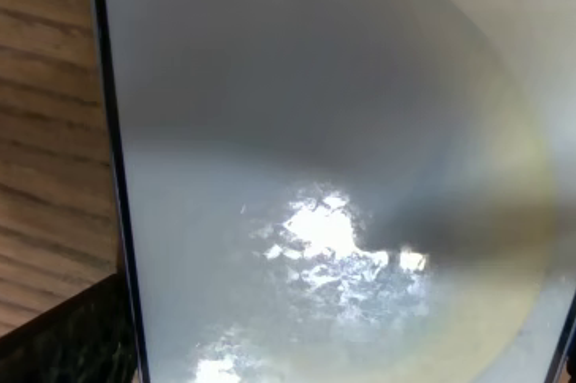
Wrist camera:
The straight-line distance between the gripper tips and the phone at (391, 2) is 2.2in.
